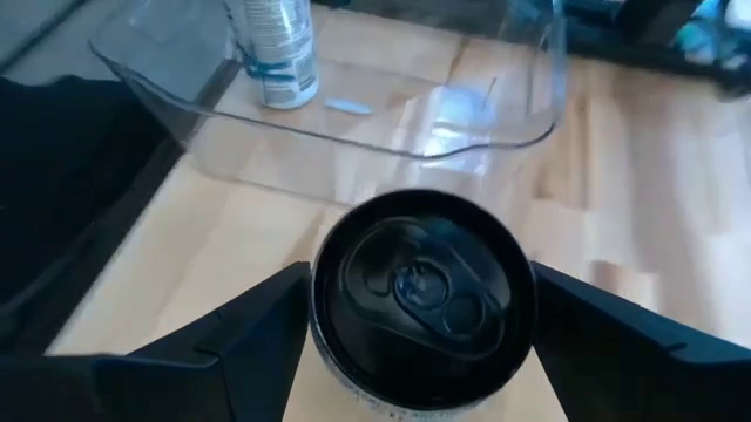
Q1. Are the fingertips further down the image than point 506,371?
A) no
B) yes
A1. A

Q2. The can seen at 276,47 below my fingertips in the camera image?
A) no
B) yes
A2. A

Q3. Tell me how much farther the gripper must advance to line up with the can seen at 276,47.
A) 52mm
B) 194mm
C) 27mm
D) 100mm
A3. B

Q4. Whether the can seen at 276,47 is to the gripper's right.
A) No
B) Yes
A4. A

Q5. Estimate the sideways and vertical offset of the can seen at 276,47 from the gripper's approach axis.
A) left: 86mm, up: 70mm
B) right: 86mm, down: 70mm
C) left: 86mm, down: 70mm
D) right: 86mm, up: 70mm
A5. A

